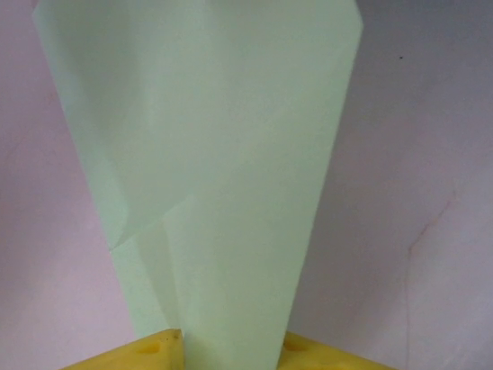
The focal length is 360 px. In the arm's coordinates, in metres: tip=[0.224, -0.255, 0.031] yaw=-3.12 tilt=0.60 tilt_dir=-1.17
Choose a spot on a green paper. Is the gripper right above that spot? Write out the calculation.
Green paper: pixel (201, 105)
Where the gripper would land: (235, 332)
Error right in the image ≈ -0.009 m
Error up in the image ≈ 0.073 m
Image right, in the arm's axes = (cos(yaw), sin(yaw)) = (cos(-3.12), sin(-3.12)) = (-1.000, -0.022)
Image up, in the arm's axes = (-sin(yaw), cos(yaw)) = (0.022, -1.000)
Move = error right × image right + error up × image up = -0.009 × (-1.000, -0.022) + 0.073 × (0.022, -1.000) = (0.011, -0.073) m
New position = tip + move = (0.224, -0.255) + (0.011, -0.073) = (0.235, -0.328) m
Distance to move = √(0.011² + (-0.073)²) = 0.074 m
Lined up (within 0.02 m)? 0.074 ≥ 0.02, so no
